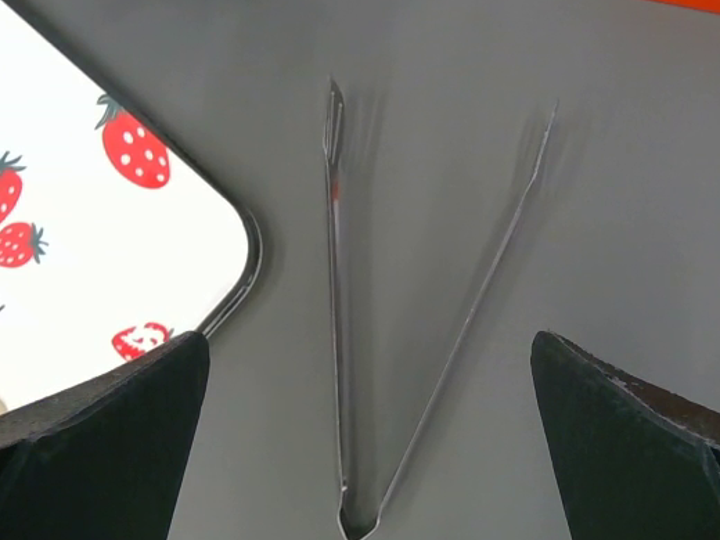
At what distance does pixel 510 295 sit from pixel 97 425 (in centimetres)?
26.5

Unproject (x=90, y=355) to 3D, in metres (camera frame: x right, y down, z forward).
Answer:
(-0.171, 0.054, 0.350)

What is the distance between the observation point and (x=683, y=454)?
2.96 inches

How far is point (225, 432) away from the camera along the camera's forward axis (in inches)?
12.94

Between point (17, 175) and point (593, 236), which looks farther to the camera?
point (17, 175)

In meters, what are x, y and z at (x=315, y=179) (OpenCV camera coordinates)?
(-0.029, -0.059, 0.354)

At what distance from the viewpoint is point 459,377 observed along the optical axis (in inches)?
12.38

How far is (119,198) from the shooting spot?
0.370 metres

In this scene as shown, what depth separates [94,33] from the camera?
1.324 ft

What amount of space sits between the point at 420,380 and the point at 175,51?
0.286 meters

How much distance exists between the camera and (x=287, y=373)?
0.330 metres

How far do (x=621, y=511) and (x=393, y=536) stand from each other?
235 mm

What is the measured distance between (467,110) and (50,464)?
0.321m

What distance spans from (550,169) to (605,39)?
98 millimetres

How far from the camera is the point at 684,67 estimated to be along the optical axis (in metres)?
0.333

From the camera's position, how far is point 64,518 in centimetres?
8.3

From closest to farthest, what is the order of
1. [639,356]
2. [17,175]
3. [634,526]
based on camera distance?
[634,526] < [639,356] < [17,175]

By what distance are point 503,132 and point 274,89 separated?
15.6 cm

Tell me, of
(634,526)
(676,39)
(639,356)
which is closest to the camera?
(634,526)

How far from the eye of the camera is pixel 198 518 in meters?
0.321

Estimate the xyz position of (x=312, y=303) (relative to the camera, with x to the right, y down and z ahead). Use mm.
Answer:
(-29, 21, 337)

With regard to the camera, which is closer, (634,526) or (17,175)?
(634,526)

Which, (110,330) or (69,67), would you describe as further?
(69,67)
